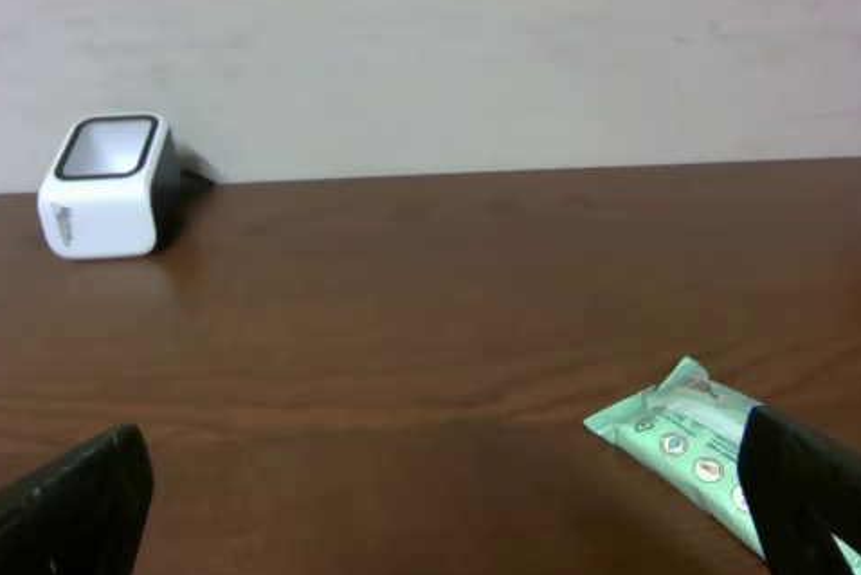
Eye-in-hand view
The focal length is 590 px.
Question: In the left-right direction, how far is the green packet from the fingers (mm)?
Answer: 117 mm to the right

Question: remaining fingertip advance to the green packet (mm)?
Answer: 155 mm

